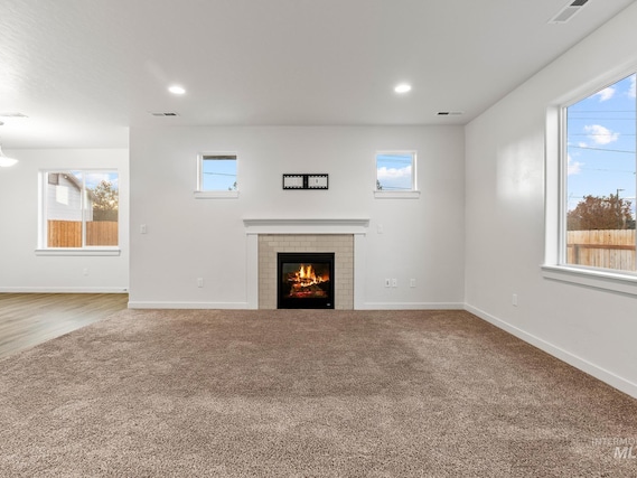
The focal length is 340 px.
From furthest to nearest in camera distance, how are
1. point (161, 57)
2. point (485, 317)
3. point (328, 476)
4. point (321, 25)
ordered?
point (485, 317) > point (161, 57) > point (321, 25) > point (328, 476)

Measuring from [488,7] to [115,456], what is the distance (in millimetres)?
3460

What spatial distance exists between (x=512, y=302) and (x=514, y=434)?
2.24m

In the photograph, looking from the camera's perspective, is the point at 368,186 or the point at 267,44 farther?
the point at 368,186

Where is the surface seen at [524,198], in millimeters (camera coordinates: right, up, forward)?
(2147, 421, 3557)

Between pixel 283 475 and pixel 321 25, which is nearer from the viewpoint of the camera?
pixel 283 475

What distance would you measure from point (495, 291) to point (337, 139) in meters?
2.91

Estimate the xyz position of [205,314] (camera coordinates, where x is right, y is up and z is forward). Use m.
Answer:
(-1.56, -1.03, 4.64)

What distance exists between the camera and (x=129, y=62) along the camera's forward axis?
305cm

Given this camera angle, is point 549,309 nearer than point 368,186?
Yes

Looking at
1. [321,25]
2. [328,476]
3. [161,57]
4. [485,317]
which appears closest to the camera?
[328,476]

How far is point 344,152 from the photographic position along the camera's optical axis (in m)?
4.93

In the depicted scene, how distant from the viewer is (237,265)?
494cm

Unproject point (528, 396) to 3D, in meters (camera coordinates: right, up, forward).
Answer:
(1.41, -1.05, 2.28)

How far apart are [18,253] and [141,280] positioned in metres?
3.38

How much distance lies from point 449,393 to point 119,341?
10.2 ft

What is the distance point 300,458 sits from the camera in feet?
5.34

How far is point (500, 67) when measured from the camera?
3.20 metres

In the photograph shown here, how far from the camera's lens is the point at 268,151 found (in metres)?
4.94

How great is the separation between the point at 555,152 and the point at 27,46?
471cm

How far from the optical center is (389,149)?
494 cm

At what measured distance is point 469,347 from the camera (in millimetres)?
3283

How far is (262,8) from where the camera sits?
2323 mm
